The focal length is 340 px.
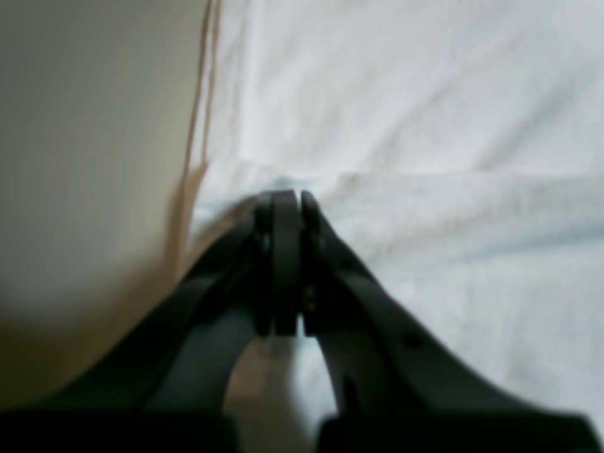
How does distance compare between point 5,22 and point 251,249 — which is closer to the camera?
point 251,249

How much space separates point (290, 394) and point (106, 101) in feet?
0.418

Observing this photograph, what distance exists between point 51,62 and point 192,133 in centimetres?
7.1

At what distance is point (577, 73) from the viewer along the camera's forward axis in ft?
0.374

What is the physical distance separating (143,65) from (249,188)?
64mm

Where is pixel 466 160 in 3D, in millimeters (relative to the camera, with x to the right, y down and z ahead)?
(56, -23, 119)

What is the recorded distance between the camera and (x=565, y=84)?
11.4 cm

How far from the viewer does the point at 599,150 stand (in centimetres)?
11.3

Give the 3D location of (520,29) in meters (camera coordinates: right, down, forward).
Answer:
(0.072, -0.065, 0.116)

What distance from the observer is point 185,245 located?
0.394 ft

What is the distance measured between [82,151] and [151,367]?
0.107 m

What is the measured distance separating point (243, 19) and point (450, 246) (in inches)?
4.33

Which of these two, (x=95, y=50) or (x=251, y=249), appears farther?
(x=95, y=50)

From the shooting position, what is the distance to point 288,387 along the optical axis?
0.113 m

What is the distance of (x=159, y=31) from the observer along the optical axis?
0.130 metres

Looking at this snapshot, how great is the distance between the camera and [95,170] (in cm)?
12.5

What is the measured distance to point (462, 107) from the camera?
0.390ft

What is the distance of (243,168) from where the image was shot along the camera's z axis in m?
0.122

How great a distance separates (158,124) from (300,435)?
0.120 meters

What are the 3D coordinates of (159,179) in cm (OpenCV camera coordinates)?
(-5.2, -1.7, 12.2)
